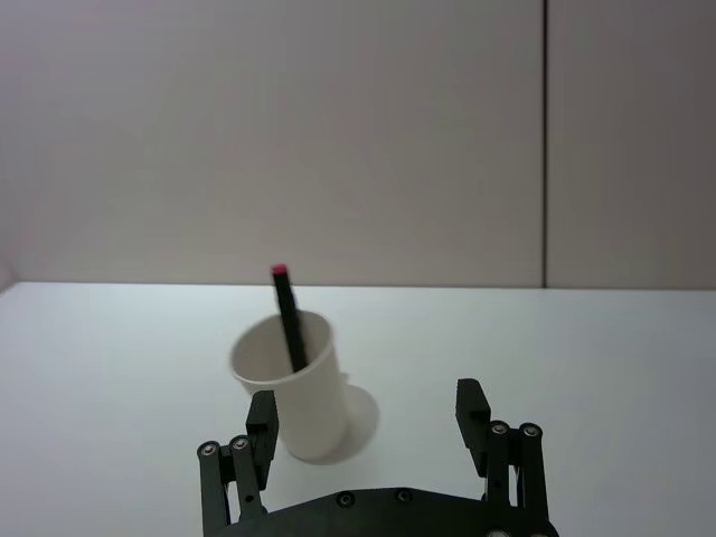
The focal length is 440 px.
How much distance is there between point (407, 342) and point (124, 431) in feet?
0.985

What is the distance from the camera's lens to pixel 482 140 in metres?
0.451

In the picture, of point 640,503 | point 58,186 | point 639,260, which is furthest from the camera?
point 58,186

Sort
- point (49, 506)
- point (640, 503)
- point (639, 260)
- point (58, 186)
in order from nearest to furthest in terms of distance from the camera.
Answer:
point (640, 503) < point (49, 506) < point (639, 260) < point (58, 186)

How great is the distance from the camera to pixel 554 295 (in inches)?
19.68

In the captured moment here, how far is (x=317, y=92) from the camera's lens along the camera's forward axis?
1.534ft

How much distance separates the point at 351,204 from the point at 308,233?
7.8cm

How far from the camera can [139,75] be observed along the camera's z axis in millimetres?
499

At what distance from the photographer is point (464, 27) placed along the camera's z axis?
1.314 feet

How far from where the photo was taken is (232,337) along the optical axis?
541mm

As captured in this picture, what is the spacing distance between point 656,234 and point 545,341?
15.9cm

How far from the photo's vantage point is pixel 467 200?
49.1 cm

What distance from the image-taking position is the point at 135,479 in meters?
0.385

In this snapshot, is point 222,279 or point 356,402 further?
point 222,279

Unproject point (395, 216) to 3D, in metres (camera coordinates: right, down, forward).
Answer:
(0.044, -0.061, 0.529)

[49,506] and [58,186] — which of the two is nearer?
[49,506]

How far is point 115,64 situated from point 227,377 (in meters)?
0.375

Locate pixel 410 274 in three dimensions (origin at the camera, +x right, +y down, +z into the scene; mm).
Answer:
(66, 9, 566)

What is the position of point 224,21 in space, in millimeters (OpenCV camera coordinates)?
(-136, -251, 446)

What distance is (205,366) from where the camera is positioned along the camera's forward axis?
0.500m

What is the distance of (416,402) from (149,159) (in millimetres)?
445

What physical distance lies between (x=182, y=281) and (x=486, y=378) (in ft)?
1.556

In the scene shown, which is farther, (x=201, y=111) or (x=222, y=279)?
(x=222, y=279)
